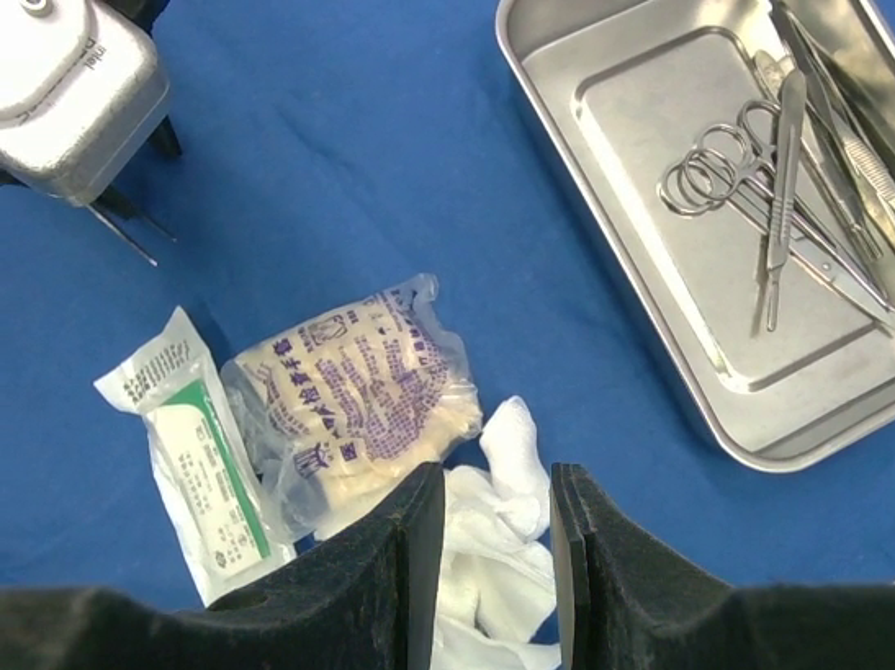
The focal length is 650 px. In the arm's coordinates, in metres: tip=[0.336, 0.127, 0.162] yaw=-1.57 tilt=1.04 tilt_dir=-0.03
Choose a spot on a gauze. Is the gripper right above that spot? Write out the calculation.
Gauze: pixel (496, 597)
Spot straight below the gripper: (493, 484)
Offset right in the image ≈ 0.001 m
Offset up in the image ≈ -0.043 m
Image right, in the arm's axes = (cos(yaw), sin(yaw)) = (cos(-1.57), sin(-1.57)) = (0.001, -1.000)
Image up, in the arm's axes = (-sin(yaw), cos(yaw)) = (1.000, 0.001)
Move = offset right × image right + offset up × image up = 0.001 × (0.001, -1.000) + (-0.043) × (1.000, 0.001) = (-0.043, -0.001) m
New position = tip + move = (0.336, 0.127) + (-0.043, -0.001) = (0.293, 0.126) m
Length of the move = √((-0.043)² + (-0.001)²) = 0.043 m
Lined up (within 0.02 m)? 0.043 ≥ 0.02, so no
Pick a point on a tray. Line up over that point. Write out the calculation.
Tray: pixel (624, 80)
Spot straight below the gripper: (493, 484)
Offset right in the image ≈ 0.066 m
Offset up in the image ≈ 0.199 m
Image right, in the arm's axes = (cos(yaw), sin(yaw)) = (cos(-1.57), sin(-1.57)) = (0.001, -1.000)
Image up, in the arm's axes = (-sin(yaw), cos(yaw)) = (1.000, 0.001)
Move = offset right × image right + offset up × image up = 0.066 × (0.001, -1.000) + 0.199 × (1.000, 0.001) = (0.199, -0.066) m
New position = tip + move = (0.336, 0.127) + (0.199, -0.066) = (0.535, 0.061) m
Length of the move = √(0.199² + (-0.066)²) = 0.210 m
Lined up before the move (within 0.02 m)? 0.210 ≥ 0.02, so no
